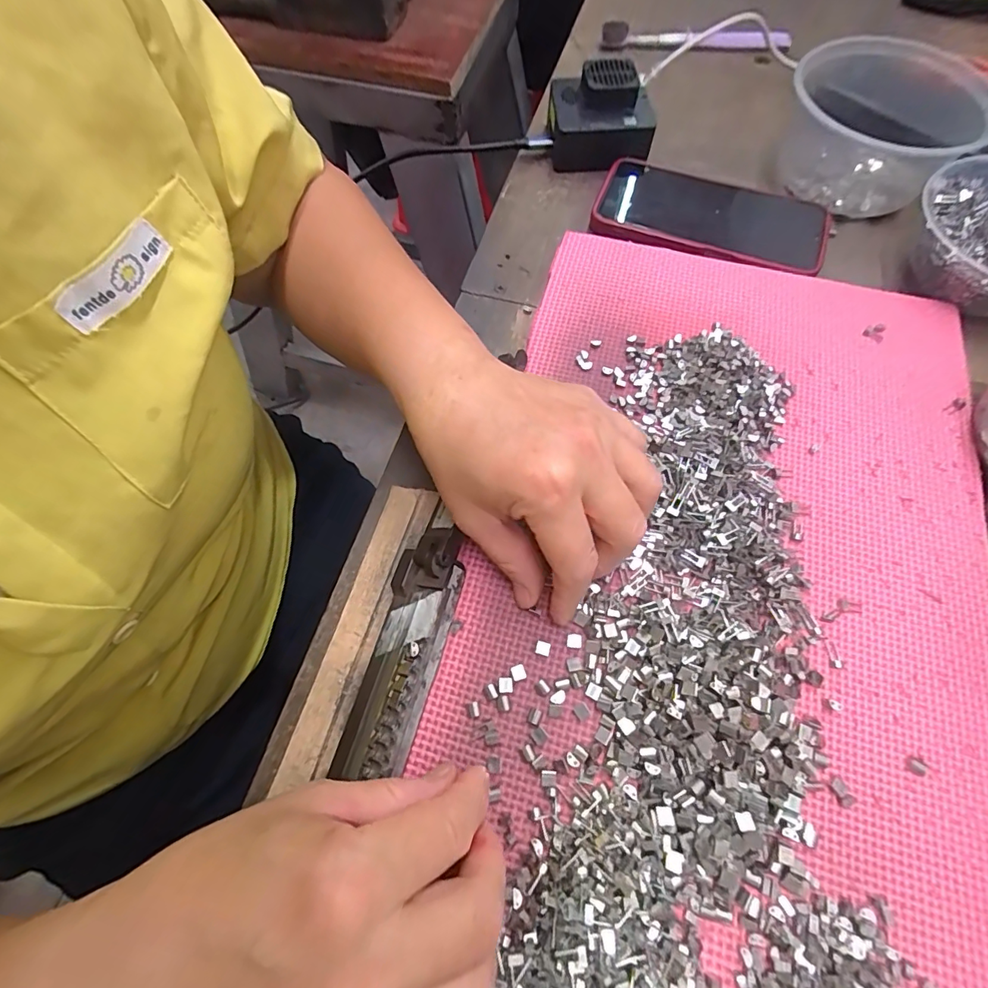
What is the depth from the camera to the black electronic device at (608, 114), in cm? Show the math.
Edge pixels: (601, 57), (601, 170)
Real size parallel to the image plane ≈ 9.2 cm
Size in pixels = 170 - 57 = 113 px
Focal length ≈ 470 px
Depth = focal length · real size / size in pixels = 470 · 9.2 / 113 = 38.3 cm
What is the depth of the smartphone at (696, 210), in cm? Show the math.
Edge pixels: (598, 192), (827, 240)
Real size parallel to the image plane ≈ 17.8 cm
Size in pixels = √((827 - 598)² + (240 - 192)²) = 234 px
Depth = focal length · real size / size in pixels = 470 · 17.8 / 234 = 35.8 cm
